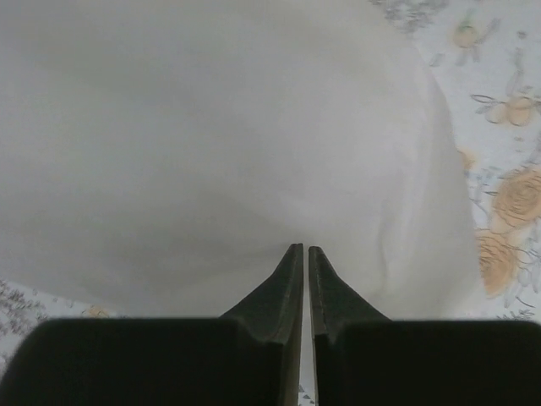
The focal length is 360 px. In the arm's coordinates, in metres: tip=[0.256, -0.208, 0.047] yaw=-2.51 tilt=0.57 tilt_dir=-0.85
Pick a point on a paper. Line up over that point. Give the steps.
Paper: pixel (191, 134)
Spot straight below the gripper: (313, 220)
Offset right in the image ≈ -0.060 m
Offset up in the image ≈ 0.042 m
Image right, in the arm's axes = (cos(yaw), sin(yaw)) = (cos(-2.51), sin(-2.51)) = (-0.807, -0.590)
Image up, in the arm's axes = (-sin(yaw), cos(yaw)) = (0.590, -0.807)
Move = offset right × image right + offset up × image up = -0.060 × (-0.807, -0.590) + 0.042 × (0.590, -0.807) = (0.073, 0.002) m
Target = tip + move = (0.256, -0.208) + (0.073, 0.002) = (0.329, -0.206) m
Length of the move = √(0.073² + 0.002²) = 0.073 m
Already lined up (within 0.02 m)? 0.073 ≥ 0.02, so no
